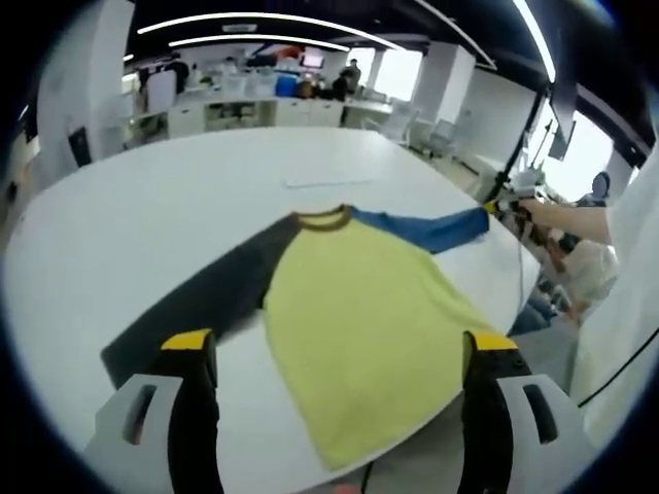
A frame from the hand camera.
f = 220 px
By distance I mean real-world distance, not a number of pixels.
Find the distance between point (384, 308) and point (466, 112). Use a full sentence.

Measured point to point, point (384, 308) and point (466, 112) are 548.0 centimetres apart.

Tell me whether point (288, 199) is closer to the camera than point (316, 77).

Yes.

For my depth test, please say which of point (384, 308) and point (341, 336) is the farther object. Use a full sentence.

Seen from the camera, of point (384, 308) and point (341, 336) the further one is point (384, 308).

200 centimetres — is point (466, 112) closer than that to the camera?

No.

Depth-wise, point (266, 288) or point (355, 70): which comes first? Use a full sentence.

In the depth comparison of point (266, 288) and point (355, 70), the closer one is point (266, 288).

